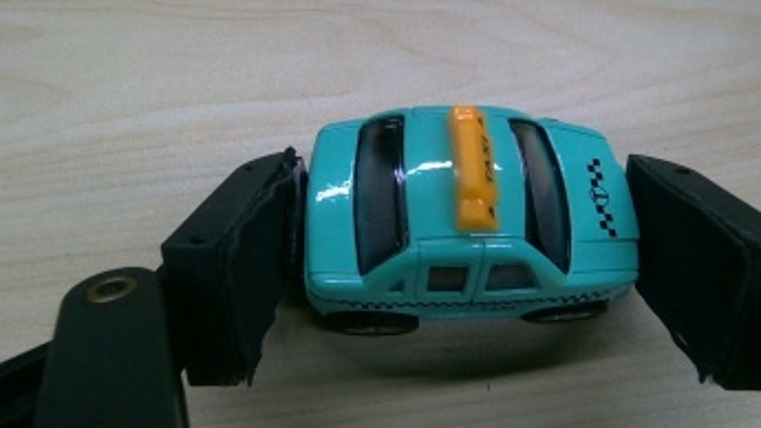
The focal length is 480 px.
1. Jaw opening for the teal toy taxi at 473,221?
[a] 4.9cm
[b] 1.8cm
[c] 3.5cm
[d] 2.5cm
c
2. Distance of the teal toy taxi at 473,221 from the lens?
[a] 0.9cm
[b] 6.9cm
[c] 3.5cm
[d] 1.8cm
b
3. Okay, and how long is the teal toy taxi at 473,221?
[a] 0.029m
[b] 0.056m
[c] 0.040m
b
